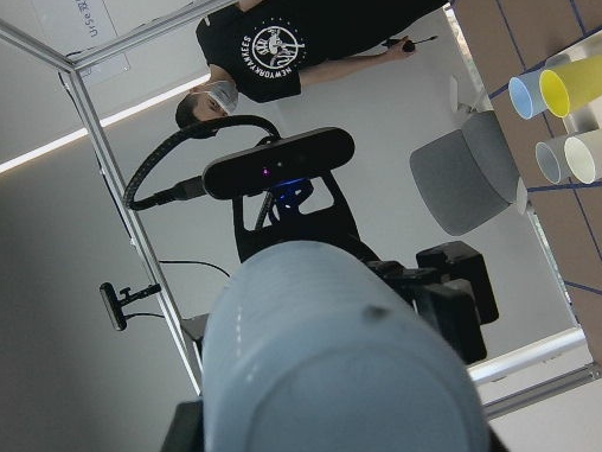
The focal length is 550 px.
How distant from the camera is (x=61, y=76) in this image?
131.0cm

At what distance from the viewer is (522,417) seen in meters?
1.755

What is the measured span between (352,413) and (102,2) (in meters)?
2.804

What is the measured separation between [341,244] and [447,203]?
2.070 m

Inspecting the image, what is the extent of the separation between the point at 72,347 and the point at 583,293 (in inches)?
85.94

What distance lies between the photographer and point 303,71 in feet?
7.357

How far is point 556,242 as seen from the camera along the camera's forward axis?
1305mm

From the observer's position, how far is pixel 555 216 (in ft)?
4.107

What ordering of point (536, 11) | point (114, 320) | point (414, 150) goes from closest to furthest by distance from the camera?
point (536, 11), point (114, 320), point (414, 150)

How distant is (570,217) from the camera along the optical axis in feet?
3.833

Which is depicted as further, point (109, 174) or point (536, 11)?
point (109, 174)

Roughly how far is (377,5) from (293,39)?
34.6 centimetres

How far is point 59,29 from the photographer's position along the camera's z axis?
2537 millimetres

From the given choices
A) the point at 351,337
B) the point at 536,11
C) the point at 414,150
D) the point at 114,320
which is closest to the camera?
the point at 351,337

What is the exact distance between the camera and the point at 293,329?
0.115 m

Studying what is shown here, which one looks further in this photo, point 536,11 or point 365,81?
point 365,81

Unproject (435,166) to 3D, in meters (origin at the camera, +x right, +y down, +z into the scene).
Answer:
(0.557, -0.246, 2.287)

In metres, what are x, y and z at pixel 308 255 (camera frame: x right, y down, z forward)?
(0.002, 0.009, 0.164)

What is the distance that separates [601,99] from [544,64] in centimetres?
16.8

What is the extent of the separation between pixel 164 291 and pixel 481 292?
1184mm

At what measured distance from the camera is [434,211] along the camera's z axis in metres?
2.292

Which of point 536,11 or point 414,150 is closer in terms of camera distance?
point 536,11

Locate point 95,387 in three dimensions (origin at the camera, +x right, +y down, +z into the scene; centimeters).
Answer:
(-96.7, 75.8, 255.9)
